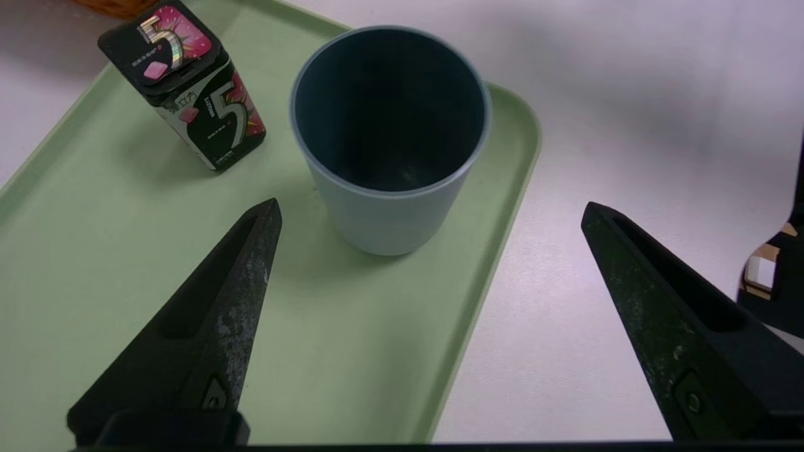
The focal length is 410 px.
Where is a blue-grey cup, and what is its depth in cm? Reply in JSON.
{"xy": [389, 138], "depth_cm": 21.9}
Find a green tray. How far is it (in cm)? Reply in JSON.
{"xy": [95, 250], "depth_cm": 22.7}
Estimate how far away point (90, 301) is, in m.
0.218
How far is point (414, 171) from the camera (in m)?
0.238
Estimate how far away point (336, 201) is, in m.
0.156
